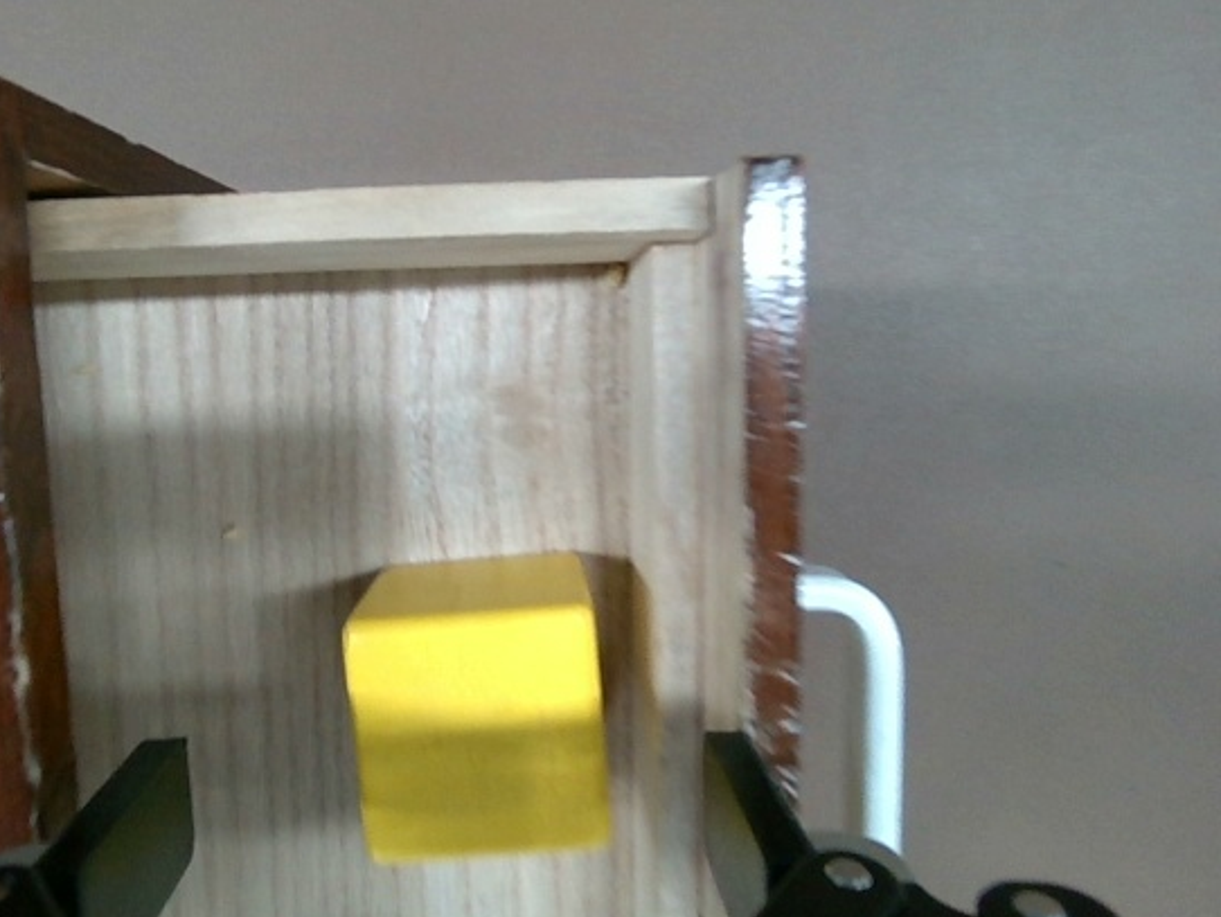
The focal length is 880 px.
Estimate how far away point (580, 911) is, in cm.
19.2
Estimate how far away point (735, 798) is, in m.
0.13
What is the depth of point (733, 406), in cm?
13.3
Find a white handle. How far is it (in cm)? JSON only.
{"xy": [827, 593], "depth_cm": 17.9}
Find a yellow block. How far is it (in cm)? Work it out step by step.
Position in the image: (471, 661)
Opposite edges: (463, 561), (487, 853)
Span in pixels = √((487 − 463)² + (853 − 561)²) = 293 px
Actual span ≈ 5.4 cm
Depth = focal length × actual span ÷ span in pixels = 880 × 5.4 ÷ 293 = 16.2 cm
